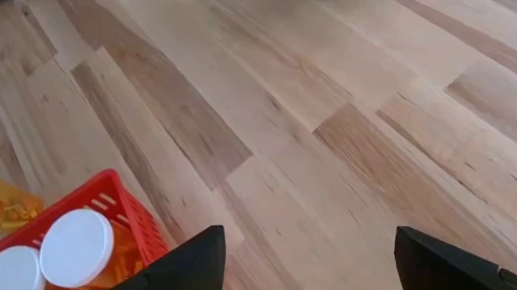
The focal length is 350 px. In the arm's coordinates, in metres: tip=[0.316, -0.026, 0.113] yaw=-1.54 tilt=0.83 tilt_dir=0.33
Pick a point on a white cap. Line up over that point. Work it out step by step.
White cap: at (77, 244)
Where the gripper would land: (360, 286)
Gap right in the picture ≈ -0.149 m
Gap up in the picture ≈ 0.019 m
Picture right, in the arm's axes = (cos(yaw), sin(yaw)) = (cos(-1.54), sin(-1.54)) = (0.031, -1.000)
Picture up, in the arm's axes = (-sin(yaw), cos(yaw)) = (1.000, 0.031)
Move = gap right · picture right + gap up · picture up = -0.149 · (0.031, -1.000) + 0.019 · (1.000, 0.031) = (0.014, 0.150) m
Goal = tip + move = (0.316, -0.026) + (0.014, 0.150) = (0.330, 0.124) m
Length of the move = √(0.014² + 0.150²) = 0.151 m
Already lined up (within 0.02 m)? 0.151 ≥ 0.02, so no
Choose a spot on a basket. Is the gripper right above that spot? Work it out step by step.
Basket: at (103, 195)
Where the gripper would land: (360, 286)
Gap right in the picture ≈ -0.159 m
Gap up in the picture ≈ 0.058 m
Picture right, in the arm's axes = (cos(yaw), sin(yaw)) = (cos(-1.54), sin(-1.54)) = (0.031, -1.000)
Picture up, in the arm's axes = (-sin(yaw), cos(yaw)) = (1.000, 0.031)
Move = gap right · picture right + gap up · picture up = -0.159 · (0.031, -1.000) + 0.058 · (1.000, 0.031) = (0.053, 0.161) m
Goal = tip + move = (0.316, -0.026) + (0.053, 0.161) = (0.369, 0.135) m
Length of the move = √(0.053² + 0.161²) = 0.169 m
Lined up (within 0.02 m)? 0.169 ≥ 0.02, so no
